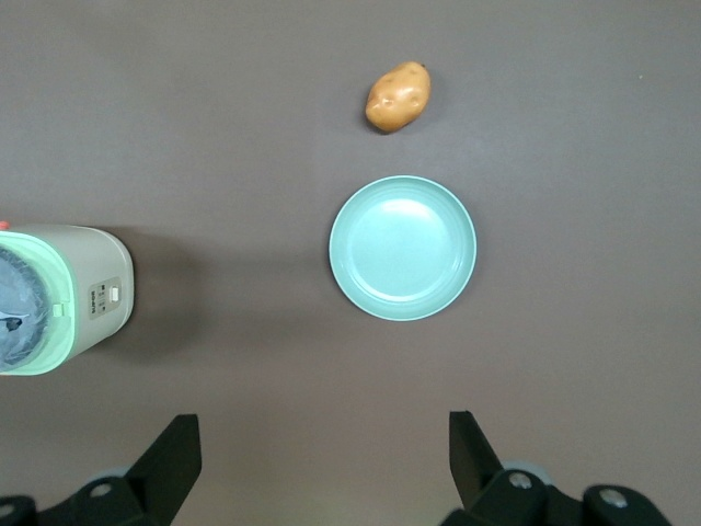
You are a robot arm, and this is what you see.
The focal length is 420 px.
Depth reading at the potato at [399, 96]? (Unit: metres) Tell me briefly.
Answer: Estimated at 0.516 m.
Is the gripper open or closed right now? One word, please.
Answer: Open
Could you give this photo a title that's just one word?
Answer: Tabletop
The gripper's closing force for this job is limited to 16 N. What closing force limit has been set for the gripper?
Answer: The closing force limit is 16 N.
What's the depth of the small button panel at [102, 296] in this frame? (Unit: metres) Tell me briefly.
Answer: Roughly 0.517 m.
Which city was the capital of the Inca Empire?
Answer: Cusco was the capital of the Inca Empire.
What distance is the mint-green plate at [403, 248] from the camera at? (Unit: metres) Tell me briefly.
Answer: About 0.591 m.
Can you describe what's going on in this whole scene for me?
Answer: A camera looks down on a plain grey surface holding a round mint-green plate with a brown potato lying beyond it. On the left is part of a white and pale green appliance with a small control panel and a clear, bluish lid area. Two black gripper fingers reach in from the bottom edge.
